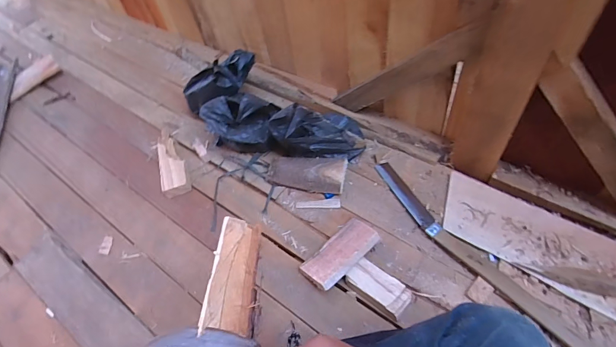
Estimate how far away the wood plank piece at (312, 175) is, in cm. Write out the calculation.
Opposite edges: (267, 171), (345, 177)
Actual span ≈ 17.7 cm
Apparent span = √((345 - 267)² + (177 - 171)²) = 78 px
Focal length ≈ 360 px
Depth = focal length · actual span / apparent span = 360 · 17.7 / 78 = 81.7 cm
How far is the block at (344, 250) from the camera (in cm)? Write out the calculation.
Opposite edges: (311, 281), (371, 226)
Actual span ≈ 15.5 cm
Apparent span = √((371 - 311)² + (281 - 226)²) = 81 px
Depth = focal length · actual span / apparent span = 360 · 15.5 / 81 = 68.9 cm
